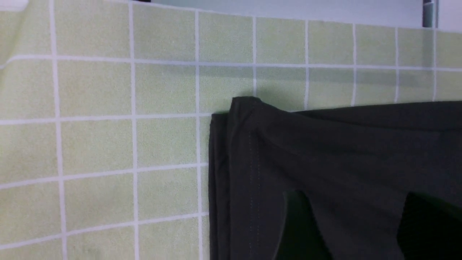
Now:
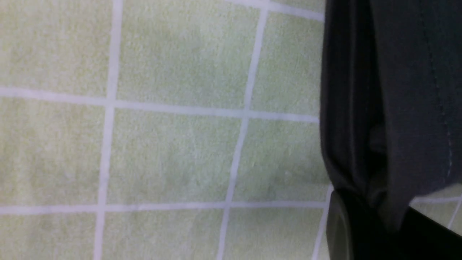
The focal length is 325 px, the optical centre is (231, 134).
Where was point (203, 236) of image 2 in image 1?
out of view
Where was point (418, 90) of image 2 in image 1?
out of view
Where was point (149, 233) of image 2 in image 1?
out of view
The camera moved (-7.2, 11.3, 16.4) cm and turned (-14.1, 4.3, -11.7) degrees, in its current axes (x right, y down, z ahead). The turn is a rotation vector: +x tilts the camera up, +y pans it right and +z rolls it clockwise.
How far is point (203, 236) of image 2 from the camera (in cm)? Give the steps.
In image 1: out of view, so can't triangulate
Estimated depth ≈ 13.1 cm
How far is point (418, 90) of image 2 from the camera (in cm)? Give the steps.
In image 1: out of view, so can't triangulate
Estimated depth ≈ 10.6 cm
